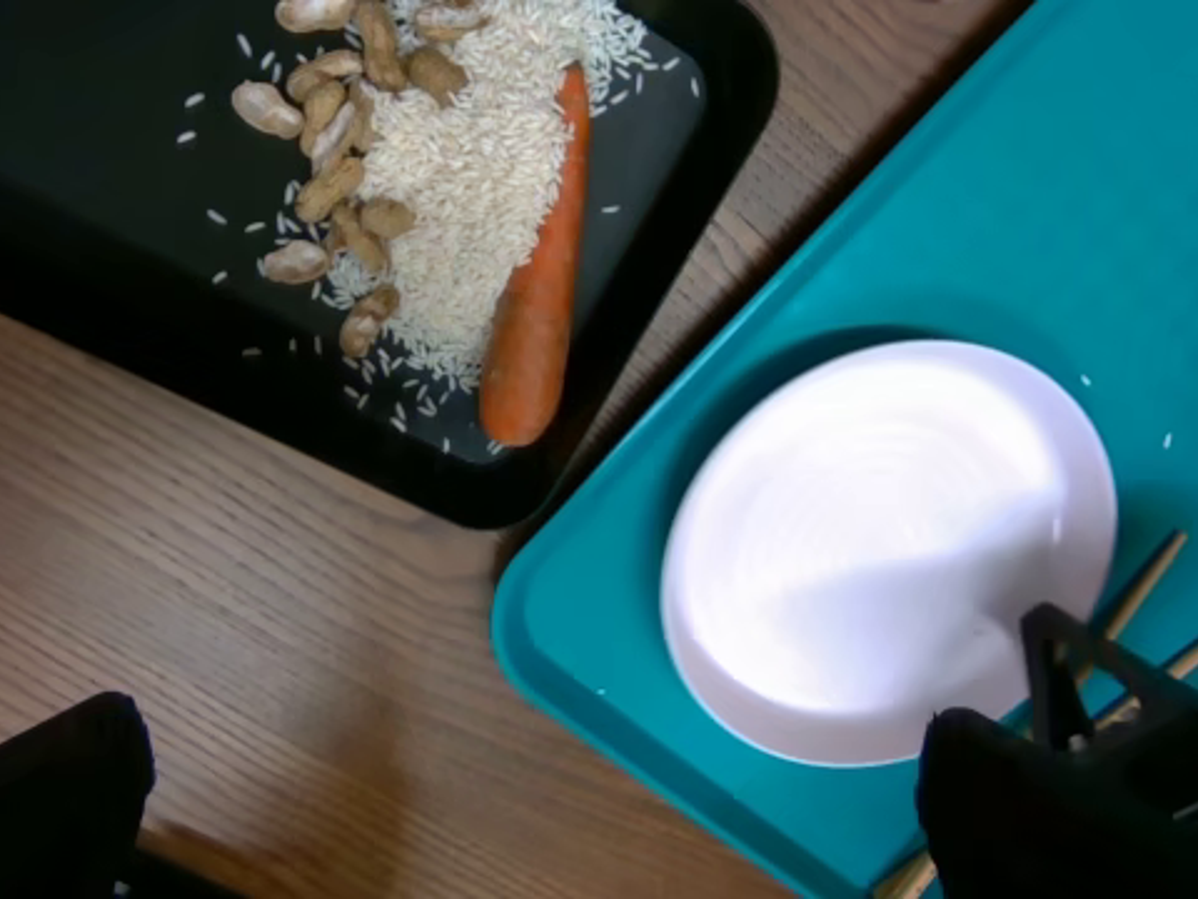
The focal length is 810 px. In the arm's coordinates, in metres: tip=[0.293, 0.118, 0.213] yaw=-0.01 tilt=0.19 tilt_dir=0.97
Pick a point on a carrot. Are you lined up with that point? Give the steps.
Carrot: at (525, 360)
Spot straight below the gripper: (471, 374)
Error right in the picture: about 0.018 m
Error up in the picture: about 0.009 m
Picture right, in the arm's axes = (cos(yaw), sin(yaw)) = (cos(-0.01), sin(-0.01)) = (1.000, -0.010)
Picture up, in the arm's axes = (-sin(yaw), cos(yaw)) = (0.010, 1.000)
Move = error right * picture right + error up * picture up = 0.018 * (1.000, -0.010) + 0.009 * (0.010, 1.000) = (0.018, 0.009) m
Goal = tip + move = (0.293, 0.118) + (0.018, 0.009) = (0.311, 0.127) m
Distance to move = sqrt(0.018^2 + 0.009^2) = 0.02012 m
Lined up (within 0.02 m)? 0.02012 >= 0.02, so no
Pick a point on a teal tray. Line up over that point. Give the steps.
Teal tray: at (1086, 225)
Spot straight below the gripper: (471, 374)
Error right in the picture: about 0.234 m
Error up in the picture: about 0.055 m
Picture right, in the arm's axes = (cos(yaw), sin(yaw)) = (cos(-0.01), sin(-0.01)) = (1.000, -0.010)
Picture up, in the arm's axes = (-sin(yaw), cos(yaw)) = (0.010, 1.000)
Move = error right * picture right + error up * picture up = 0.234 * (1.000, -0.010) + 0.055 * (0.010, 1.000) = (0.235, 0.053) m
Goal = tip + move = (0.293, 0.118) + (0.235, 0.053) = (0.528, 0.171) m
Distance to move = sqrt(0.235^2 + 0.053^2) = 0.241 m
Lined up to begin with (within 0.02 m)? 0.241 >= 0.02, so no
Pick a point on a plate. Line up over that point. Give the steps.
Plate: at (897, 513)
Spot straight below the gripper: (471, 374)
Error right in the picture: about 0.174 m
Error up in the picture: about -0.059 m
Picture right, in the arm's axes = (cos(yaw), sin(yaw)) = (cos(-0.01), sin(-0.01)) = (1.000, -0.010)
Picture up, in the arm's axes = (-sin(yaw), cos(yaw)) = (0.010, 1.000)
Move = error right * picture right + error up * picture up = 0.174 * (1.000, -0.010) + (-0.059) * (0.010, 1.000) = (0.173, -0.061) m
Goal = tip + move = (0.293, 0.118) + (0.173, -0.061) = (0.466, 0.057) m
Distance to move = sqrt(0.173^2 + (-0.061)^2) = 0.183 m
Lined up to begin with (within 0.02 m)? 0.183 >= 0.02, so no
